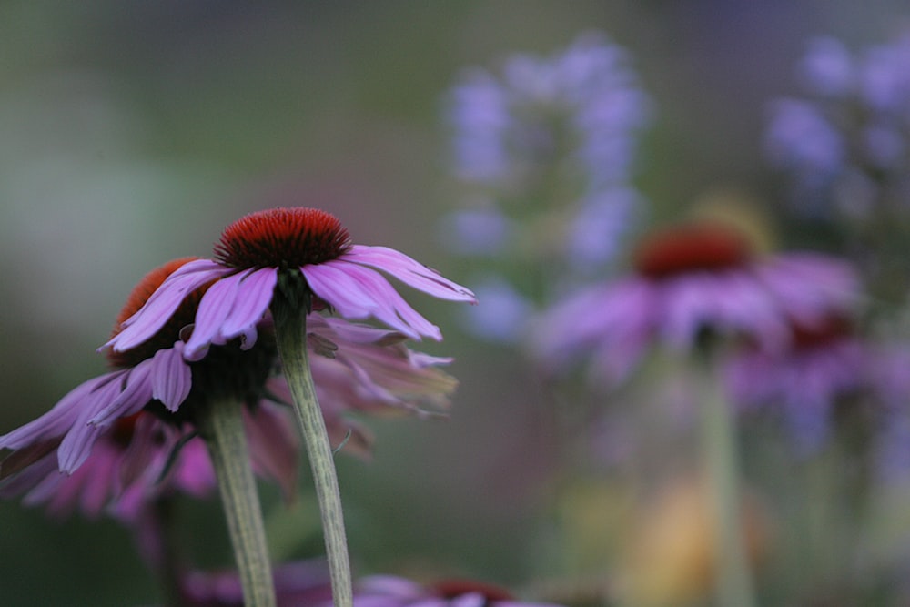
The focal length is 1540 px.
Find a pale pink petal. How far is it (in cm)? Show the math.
Location: (408, 272)
Edges: (351, 248), (475, 299)
Size in pixels = sqrt((475 - 351)**2 + (299 - 248)**2) = 134 px
Physical size ~ 3.1 cm
Depth = focal length * physical size / size in pixels = 1540 * 3.1 / 134 = 35.6 cm
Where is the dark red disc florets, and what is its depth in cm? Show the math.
Location: (282, 239)
Edges: (215, 245), (348, 234)
Size in pixels = sqrt((348 - 215)**2 + (245 - 234)**2) = 133 px
Physical size ~ 3.1 cm
Depth = focal length * physical size / size in pixels = 1540 * 3.1 / 133 = 35.9 cm
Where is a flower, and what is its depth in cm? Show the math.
Location: (288, 257)
Edges: (105, 344), (470, 292)
Size in pixels = sqrt((470 - 105)**2 + (344 - 292)**2) = 369 px
Physical size ~ 8.3 cm
Depth = focal length * physical size / size in pixels = 1540 * 8.3 / 369 = 34.6 cm
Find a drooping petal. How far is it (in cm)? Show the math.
Location: (369, 296)
Edges: (304, 267), (440, 336)
Size in pixels = sqrt((440 - 304)**2 + (336 - 267)**2) = 153 px
Physical size ~ 3.4 cm
Depth = focal length * physical size / size in pixels = 1540 * 3.4 / 153 = 34.2 cm
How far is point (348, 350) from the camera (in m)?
0.40
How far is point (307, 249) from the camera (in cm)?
35.9
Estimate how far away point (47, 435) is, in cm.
36.2
